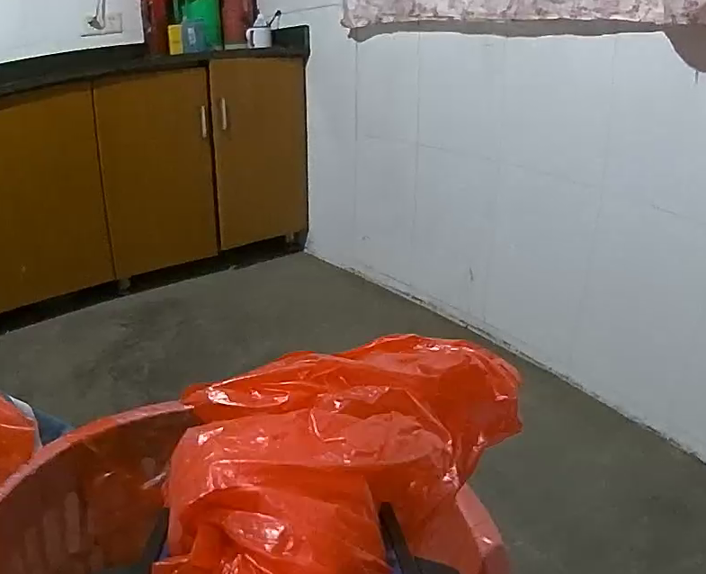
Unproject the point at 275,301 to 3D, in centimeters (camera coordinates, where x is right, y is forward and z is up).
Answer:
(-23.7, 169.8, -4.4)

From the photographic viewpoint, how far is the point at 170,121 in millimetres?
1624

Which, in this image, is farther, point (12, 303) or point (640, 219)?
point (12, 303)

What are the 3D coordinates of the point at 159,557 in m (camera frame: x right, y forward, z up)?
(-0.033, 0.084, -0.046)

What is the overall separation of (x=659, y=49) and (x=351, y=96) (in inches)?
39.49

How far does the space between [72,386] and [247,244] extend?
3.222ft

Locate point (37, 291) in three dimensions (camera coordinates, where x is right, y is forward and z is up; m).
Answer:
(-0.958, 1.508, 0.014)

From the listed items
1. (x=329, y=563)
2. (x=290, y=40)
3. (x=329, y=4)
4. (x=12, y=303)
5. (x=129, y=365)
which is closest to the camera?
(x=329, y=563)

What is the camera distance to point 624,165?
107.2cm

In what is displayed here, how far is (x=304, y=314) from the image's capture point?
1627mm

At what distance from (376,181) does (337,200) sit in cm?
22.2

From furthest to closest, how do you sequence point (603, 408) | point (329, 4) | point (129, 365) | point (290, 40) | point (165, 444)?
1. point (290, 40)
2. point (329, 4)
3. point (129, 365)
4. point (603, 408)
5. point (165, 444)

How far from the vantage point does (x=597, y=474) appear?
0.986 metres

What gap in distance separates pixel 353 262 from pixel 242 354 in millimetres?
643

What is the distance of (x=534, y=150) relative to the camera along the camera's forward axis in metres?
1.247

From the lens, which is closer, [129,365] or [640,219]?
[640,219]

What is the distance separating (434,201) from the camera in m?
1.548

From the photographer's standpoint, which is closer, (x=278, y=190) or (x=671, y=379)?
(x=671, y=379)

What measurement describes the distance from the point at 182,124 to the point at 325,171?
1.699 feet

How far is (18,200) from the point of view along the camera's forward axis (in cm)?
138.8

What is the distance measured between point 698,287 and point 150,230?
1.535m

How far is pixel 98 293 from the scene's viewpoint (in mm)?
1719

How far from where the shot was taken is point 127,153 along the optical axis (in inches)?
61.64
